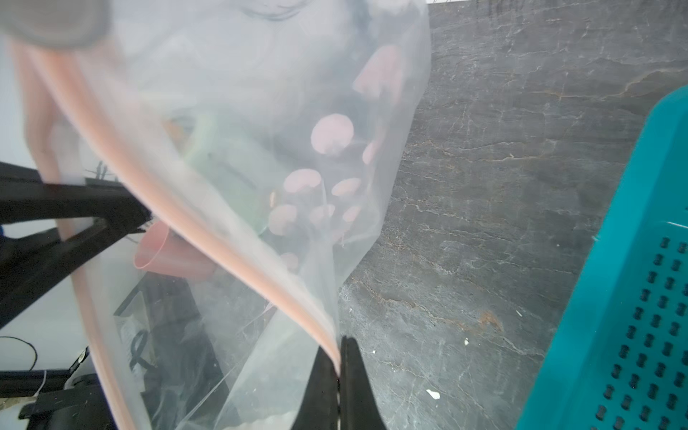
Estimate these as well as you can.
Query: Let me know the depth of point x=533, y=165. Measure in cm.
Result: 26.5
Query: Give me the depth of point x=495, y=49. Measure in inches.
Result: 14.0
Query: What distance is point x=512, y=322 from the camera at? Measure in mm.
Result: 217
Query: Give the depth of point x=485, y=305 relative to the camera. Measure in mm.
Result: 232
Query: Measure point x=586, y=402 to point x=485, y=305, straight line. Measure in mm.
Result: 83
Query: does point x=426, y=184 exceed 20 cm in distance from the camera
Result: Yes
